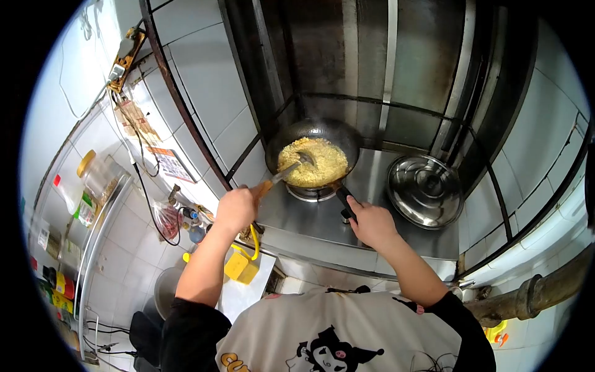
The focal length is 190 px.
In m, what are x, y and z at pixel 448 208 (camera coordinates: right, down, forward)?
(0.503, 0.083, 0.565)

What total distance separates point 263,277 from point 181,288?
532mm

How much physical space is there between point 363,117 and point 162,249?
1.056 meters

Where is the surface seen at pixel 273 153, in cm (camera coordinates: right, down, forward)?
(-12.7, -11.0, 62.9)

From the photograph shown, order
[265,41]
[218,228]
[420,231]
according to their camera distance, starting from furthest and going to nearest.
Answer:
[420,231]
[265,41]
[218,228]

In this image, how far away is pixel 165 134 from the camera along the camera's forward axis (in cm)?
32.0

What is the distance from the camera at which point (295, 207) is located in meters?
0.883

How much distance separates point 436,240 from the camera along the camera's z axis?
761mm

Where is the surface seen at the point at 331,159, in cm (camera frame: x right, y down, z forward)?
(7.0, -9.0, 64.5)

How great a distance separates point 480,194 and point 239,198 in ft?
2.468

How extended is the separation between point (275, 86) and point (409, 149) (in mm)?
696

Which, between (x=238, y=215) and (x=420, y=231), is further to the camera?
(x=420, y=231)

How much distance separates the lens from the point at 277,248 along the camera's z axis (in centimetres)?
68.9

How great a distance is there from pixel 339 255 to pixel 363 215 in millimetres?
317

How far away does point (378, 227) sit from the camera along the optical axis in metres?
0.347

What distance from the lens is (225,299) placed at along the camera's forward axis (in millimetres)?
680

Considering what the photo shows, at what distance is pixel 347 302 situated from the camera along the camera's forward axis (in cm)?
29.7

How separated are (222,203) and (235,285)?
58.4 centimetres

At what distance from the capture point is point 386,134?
2.706ft

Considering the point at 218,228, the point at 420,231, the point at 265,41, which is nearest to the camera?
the point at 218,228

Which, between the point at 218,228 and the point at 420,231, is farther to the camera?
the point at 420,231

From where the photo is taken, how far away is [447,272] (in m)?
0.529
